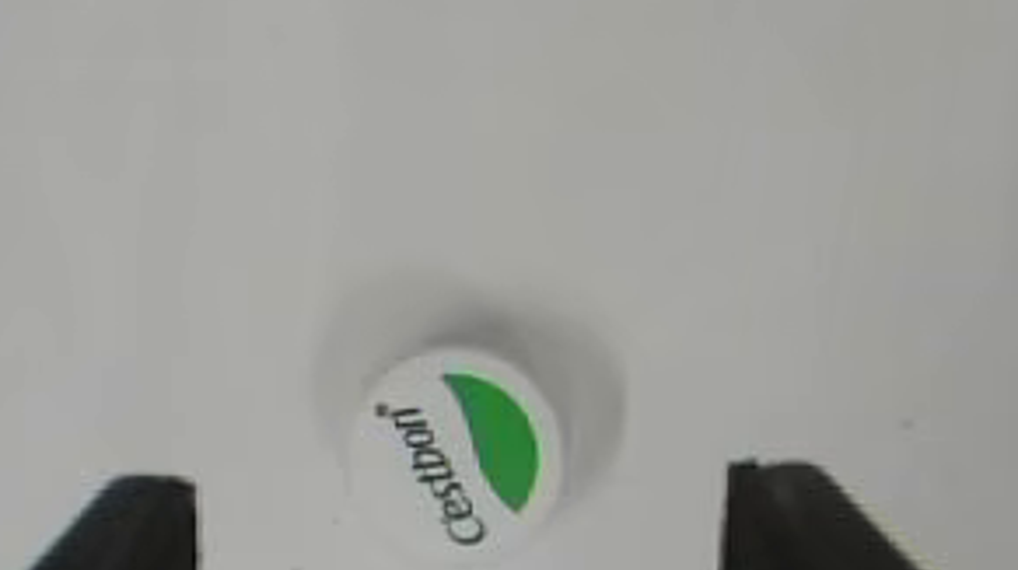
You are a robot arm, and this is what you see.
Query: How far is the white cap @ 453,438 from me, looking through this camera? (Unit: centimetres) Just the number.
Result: 22.2
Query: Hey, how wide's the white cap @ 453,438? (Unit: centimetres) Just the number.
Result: 2.8
